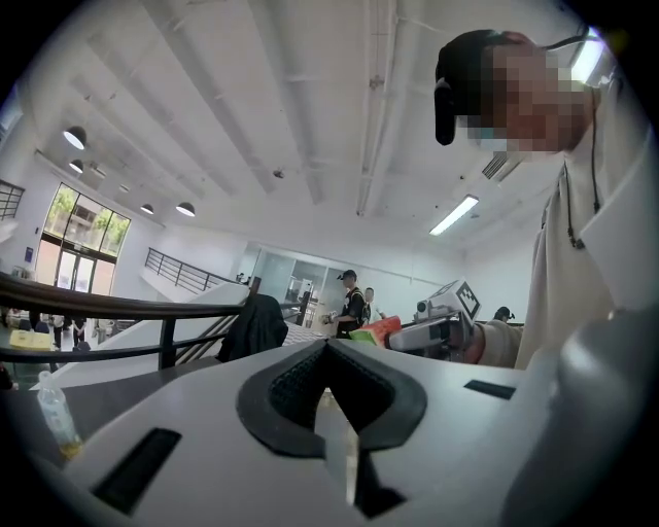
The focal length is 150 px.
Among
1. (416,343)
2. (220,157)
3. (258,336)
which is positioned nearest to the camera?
(416,343)

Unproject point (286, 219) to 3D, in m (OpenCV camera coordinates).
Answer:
(-1.037, -1.142, 3.969)

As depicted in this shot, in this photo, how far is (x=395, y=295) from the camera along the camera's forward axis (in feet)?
10.74

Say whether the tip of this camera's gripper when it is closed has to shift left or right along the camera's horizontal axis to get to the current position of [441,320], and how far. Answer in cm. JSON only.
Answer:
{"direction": "right", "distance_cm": 16.3}

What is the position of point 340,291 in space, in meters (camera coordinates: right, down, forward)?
(0.453, 0.923, 4.868)

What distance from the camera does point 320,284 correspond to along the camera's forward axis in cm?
498.1

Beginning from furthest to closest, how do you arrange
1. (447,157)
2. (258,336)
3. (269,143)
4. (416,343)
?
(269,143) → (447,157) → (258,336) → (416,343)

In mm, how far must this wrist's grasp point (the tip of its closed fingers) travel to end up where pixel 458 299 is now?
218

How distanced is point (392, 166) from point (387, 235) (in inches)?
65.52

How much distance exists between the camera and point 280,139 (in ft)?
7.73

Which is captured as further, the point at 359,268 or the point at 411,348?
the point at 359,268

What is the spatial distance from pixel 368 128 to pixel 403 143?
58.5 centimetres

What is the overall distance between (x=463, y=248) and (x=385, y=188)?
8.751 ft

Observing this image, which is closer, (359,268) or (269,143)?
(269,143)

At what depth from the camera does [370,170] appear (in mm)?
2286

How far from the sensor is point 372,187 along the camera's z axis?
2671mm

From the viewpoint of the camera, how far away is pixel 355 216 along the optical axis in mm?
3759

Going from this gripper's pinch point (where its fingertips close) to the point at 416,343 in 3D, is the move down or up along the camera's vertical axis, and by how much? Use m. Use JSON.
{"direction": "down", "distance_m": 0.056}

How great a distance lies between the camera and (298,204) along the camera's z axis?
404.4 centimetres

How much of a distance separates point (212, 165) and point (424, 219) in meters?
5.40

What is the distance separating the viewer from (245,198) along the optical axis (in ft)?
14.06

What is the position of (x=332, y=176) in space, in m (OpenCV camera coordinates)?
(0.127, -1.805, 3.001)

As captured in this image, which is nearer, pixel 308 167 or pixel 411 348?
pixel 411 348

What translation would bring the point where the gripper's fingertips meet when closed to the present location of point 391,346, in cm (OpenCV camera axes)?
(7.9, 5.7, 7.3)

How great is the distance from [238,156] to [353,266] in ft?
11.96

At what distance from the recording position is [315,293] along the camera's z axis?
193.99 inches

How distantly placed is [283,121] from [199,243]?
14.640 feet
